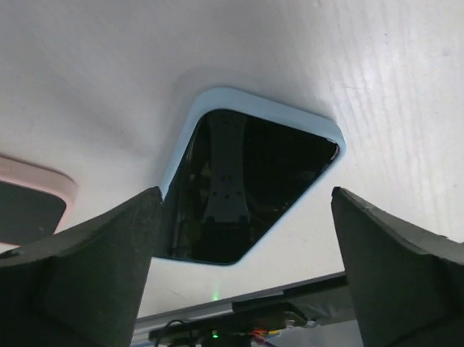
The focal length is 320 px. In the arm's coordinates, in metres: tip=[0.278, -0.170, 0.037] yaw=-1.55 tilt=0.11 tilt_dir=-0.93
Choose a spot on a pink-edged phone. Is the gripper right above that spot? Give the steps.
Pink-edged phone: pixel (31, 197)
Spot straight below the gripper: (243, 171)
Gap right in the image ≈ -0.111 m
Gap up in the image ≈ -0.014 m
Image right, in the arm's axes = (cos(yaw), sin(yaw)) = (cos(-1.55), sin(-1.55)) = (0.021, -1.000)
Image up, in the arm's axes = (-sin(yaw), cos(yaw)) = (1.000, 0.021)
Move = gap right × image right + gap up × image up = -0.111 × (0.021, -1.000) + (-0.014) × (1.000, 0.021) = (-0.016, 0.111) m
Goal = tip + move = (0.278, -0.170) + (-0.016, 0.111) = (0.262, -0.059) m
Distance to move = √((-0.016)² + 0.111²) = 0.112 m
Lined up (within 0.02 m)? 0.112 ≥ 0.02, so no
